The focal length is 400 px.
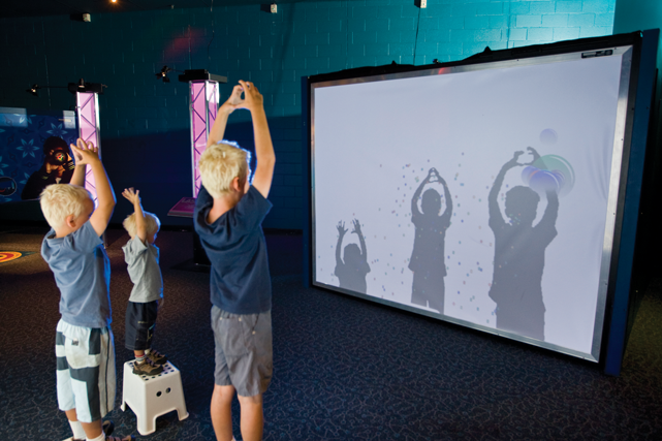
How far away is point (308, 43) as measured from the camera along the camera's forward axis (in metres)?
6.11

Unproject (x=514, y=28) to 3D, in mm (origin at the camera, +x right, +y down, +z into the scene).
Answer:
(2524, -2638, 5531)

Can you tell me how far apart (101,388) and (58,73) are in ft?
23.1

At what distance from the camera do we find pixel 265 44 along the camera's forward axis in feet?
20.4

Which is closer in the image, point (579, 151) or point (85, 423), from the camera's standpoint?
point (85, 423)

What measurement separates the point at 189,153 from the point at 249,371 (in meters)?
5.79

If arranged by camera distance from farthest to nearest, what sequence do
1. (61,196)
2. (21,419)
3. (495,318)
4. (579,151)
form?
(495,318), (579,151), (21,419), (61,196)

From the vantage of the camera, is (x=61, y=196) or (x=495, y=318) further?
(x=495, y=318)

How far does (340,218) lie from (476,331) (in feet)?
4.79

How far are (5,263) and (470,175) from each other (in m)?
5.32

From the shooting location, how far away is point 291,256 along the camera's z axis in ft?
17.3

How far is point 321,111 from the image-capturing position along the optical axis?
12.0 ft

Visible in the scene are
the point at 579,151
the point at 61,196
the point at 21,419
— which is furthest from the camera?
the point at 579,151

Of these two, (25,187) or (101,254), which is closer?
(101,254)

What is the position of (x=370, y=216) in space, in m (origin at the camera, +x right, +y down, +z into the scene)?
(0.34, -0.04, 3.44)

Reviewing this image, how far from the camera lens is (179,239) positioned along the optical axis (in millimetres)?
6238

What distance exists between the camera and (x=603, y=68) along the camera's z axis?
7.56 ft

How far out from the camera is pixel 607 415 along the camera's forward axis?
2.07 m

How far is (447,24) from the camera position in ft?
18.7

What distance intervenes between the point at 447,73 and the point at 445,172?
71cm

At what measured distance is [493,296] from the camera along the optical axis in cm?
286

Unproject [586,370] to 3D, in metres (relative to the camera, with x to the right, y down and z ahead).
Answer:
(1.60, 0.94, 2.52)

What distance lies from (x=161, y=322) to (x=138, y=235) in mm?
1444
